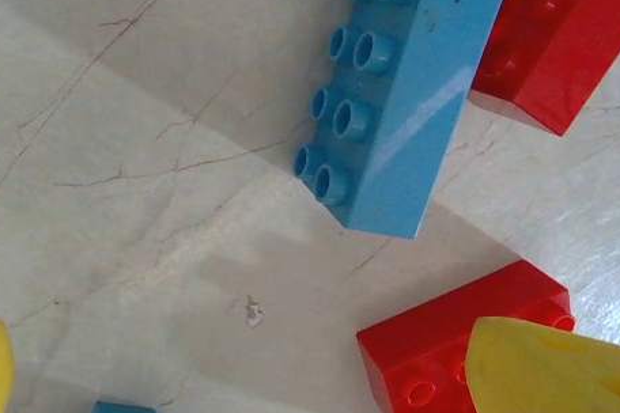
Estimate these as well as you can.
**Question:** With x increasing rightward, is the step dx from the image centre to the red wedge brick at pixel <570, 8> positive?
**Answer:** yes

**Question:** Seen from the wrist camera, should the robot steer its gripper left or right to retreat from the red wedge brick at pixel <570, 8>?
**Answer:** left

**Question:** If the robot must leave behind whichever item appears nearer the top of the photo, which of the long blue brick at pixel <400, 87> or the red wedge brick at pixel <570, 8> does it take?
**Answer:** the long blue brick

